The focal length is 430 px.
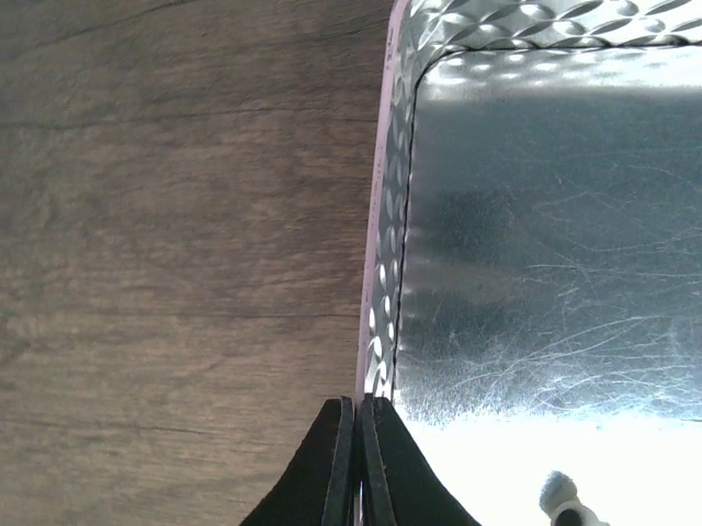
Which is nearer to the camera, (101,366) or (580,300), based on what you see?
(580,300)

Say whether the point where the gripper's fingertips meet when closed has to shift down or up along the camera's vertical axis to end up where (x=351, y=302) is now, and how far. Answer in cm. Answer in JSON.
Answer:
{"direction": "up", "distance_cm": 2.3}

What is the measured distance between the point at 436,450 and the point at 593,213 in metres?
0.083

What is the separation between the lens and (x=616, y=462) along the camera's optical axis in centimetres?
11.8

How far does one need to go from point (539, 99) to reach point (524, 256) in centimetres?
4.4

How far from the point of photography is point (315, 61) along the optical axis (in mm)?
137

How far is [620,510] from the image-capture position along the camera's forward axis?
119 mm

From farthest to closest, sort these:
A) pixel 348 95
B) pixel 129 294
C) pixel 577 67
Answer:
1. pixel 129 294
2. pixel 348 95
3. pixel 577 67

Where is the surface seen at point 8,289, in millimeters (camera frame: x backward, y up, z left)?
(-176, -10, 144)

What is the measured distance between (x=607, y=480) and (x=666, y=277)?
0.059 meters

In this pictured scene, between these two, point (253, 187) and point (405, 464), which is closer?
point (405, 464)

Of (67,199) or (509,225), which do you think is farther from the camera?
(67,199)

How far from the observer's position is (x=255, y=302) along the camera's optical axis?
0.486 ft

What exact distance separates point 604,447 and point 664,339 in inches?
1.34

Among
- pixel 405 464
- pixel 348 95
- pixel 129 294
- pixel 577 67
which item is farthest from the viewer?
pixel 129 294

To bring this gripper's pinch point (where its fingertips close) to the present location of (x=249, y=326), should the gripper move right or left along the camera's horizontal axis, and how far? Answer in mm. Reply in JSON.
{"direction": "left", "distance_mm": 37}

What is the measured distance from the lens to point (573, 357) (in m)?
0.119

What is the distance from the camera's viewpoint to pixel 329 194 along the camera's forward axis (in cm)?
13.9

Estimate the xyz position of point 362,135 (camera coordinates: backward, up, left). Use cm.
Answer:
(-13.5, 4.1, -0.2)

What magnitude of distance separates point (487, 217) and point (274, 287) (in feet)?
0.237

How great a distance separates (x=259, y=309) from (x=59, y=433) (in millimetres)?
107

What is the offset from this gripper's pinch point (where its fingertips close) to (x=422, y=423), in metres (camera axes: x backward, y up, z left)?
(-0.036, -0.013, -0.020)

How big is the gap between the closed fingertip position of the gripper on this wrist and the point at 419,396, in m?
0.041

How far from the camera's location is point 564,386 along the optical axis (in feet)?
0.394

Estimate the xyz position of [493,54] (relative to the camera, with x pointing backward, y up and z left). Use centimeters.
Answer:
(-12.0, 6.0, -3.9)

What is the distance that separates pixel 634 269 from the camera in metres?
0.114

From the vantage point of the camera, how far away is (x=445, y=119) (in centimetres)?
12.5
